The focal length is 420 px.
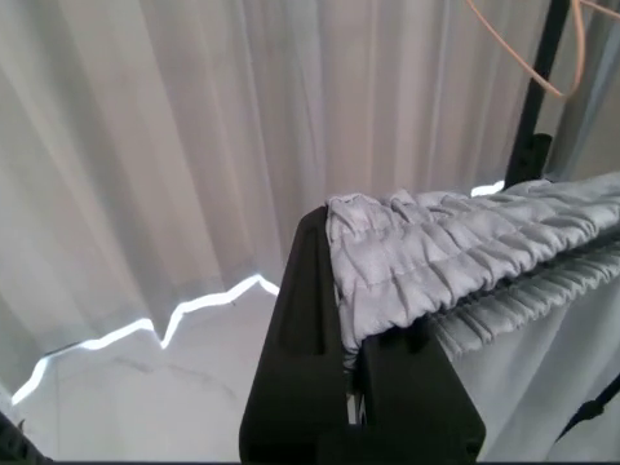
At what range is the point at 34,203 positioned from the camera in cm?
95.7

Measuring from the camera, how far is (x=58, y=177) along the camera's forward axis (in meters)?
0.954

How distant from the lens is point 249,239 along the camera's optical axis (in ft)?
4.337

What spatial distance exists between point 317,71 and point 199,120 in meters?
0.321

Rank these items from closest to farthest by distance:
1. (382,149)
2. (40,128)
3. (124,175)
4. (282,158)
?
1. (40,128)
2. (124,175)
3. (282,158)
4. (382,149)

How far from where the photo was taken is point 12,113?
0.851m

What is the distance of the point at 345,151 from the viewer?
129.5cm

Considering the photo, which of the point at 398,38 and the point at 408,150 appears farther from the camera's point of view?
the point at 408,150

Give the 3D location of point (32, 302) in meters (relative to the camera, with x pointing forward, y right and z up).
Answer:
(1.098, -0.737, -0.188)

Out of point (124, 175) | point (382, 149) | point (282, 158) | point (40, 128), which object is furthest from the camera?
point (382, 149)

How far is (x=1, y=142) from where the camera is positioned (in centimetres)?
86.5

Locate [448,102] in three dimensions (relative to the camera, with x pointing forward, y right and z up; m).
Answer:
(1.379, 0.451, 0.422)

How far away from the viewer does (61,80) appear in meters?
0.850

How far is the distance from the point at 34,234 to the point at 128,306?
339 millimetres

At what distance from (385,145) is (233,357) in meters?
0.806

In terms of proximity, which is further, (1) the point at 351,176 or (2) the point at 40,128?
(1) the point at 351,176

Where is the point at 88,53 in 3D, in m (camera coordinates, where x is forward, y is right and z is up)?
(0.861, -0.460, 0.372)

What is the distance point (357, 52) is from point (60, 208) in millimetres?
858

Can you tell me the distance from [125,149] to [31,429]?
0.758 metres

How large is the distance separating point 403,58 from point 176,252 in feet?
2.853

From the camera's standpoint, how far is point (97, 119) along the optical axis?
36.65 inches

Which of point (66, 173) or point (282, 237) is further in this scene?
point (282, 237)

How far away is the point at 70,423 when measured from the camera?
1064 millimetres
